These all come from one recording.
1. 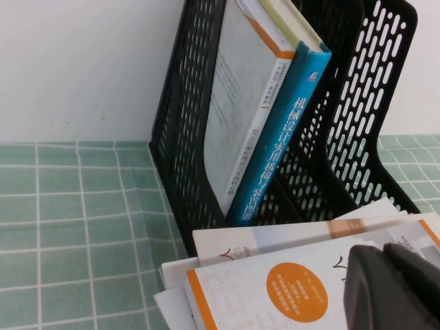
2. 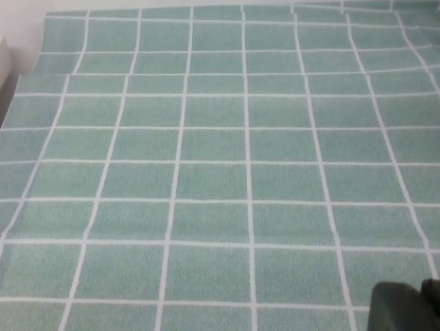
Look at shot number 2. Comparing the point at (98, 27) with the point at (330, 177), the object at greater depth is the point at (98, 27).
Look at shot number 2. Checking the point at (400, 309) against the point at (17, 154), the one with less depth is the point at (400, 309).
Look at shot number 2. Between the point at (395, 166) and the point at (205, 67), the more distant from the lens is the point at (205, 67).
